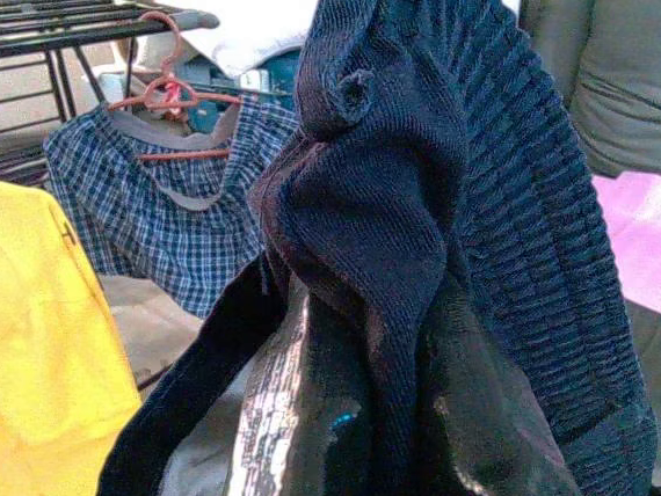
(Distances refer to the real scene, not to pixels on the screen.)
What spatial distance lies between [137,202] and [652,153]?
1.028 m

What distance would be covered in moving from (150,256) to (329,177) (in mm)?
708

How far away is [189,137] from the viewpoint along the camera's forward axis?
2.251 ft

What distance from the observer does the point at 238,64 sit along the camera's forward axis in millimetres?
1012

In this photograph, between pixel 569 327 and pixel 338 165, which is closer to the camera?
pixel 338 165

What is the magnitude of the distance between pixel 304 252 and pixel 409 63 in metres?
0.034

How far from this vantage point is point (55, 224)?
0.471 meters

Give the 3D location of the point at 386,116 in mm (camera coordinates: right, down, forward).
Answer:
(8, -19, 66)

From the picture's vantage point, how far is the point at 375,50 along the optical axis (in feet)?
0.231

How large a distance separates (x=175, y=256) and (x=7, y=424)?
0.291 meters

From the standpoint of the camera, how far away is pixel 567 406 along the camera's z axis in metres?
0.143

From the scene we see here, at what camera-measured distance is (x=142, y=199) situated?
2.270 ft

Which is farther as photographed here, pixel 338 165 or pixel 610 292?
pixel 610 292

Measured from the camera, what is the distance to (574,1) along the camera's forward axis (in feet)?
3.151

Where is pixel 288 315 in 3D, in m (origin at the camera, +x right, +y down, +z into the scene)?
(-0.006, 0.010, 0.067)

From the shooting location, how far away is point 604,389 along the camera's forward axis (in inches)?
5.70

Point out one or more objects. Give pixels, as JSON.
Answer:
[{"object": "dark drying rack", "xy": [70, 14]}]

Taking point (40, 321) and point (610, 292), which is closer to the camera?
point (610, 292)
